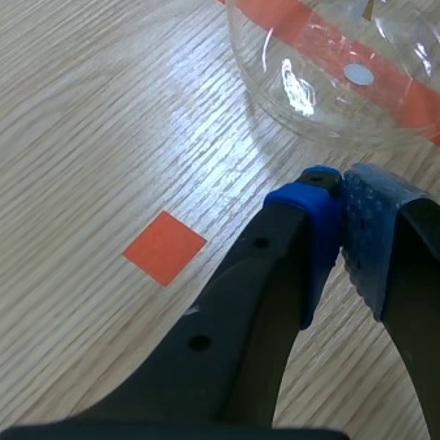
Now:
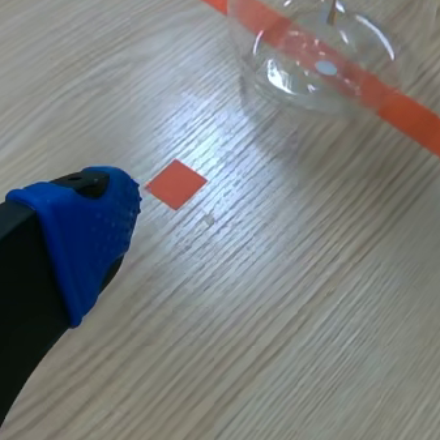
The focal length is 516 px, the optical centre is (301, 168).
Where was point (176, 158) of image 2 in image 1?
[165, 209]
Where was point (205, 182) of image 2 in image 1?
[204, 243]
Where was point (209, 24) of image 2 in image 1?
[205, 17]
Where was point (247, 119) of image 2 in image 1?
[257, 150]
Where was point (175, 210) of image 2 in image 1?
[164, 286]
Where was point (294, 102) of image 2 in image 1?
[318, 127]
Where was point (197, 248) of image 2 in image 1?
hidden
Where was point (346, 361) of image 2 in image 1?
out of view
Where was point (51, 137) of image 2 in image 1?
[0, 182]
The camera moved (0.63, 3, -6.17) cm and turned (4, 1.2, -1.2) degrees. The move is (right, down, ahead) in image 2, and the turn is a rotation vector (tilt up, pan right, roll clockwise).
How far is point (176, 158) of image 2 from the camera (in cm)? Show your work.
Same point in image 1: (165, 209)
Lens distortion: small
Corrected for the turn = (165, 209) rotated by (-4, -1.2, 1.2) degrees = (151, 243)
Parallax in y = 243 - 158 = 85 px
Pixels from centre = 243 - 168 = 75 px
Depth = (focal length * move down - pixels from centre * move ahead) / parallax = (516 * 3 - 75 * (-6.17)) / 85 = (1548 - (-462.75)) / 85 = 2010.75 / 85 = 23.7 cm
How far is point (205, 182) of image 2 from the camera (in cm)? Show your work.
Same point in image 1: (204, 243)
Lens distortion: small
Corrected for the turn = (204, 243) rotated by (-4, -1.2, 1.2) degrees = (190, 278)
Parallax in y = 278 - 182 = 96 px
Pixels from centre = 278 - 168 = 110 px
Depth = (focal length * move down - pixels from centre * move ahead) / parallax = (516 * 3 - 110 * (-6.17)) / 96 = (1548 - (-678.7)) / 96 = 2226.7 / 96 = 23.2 cm
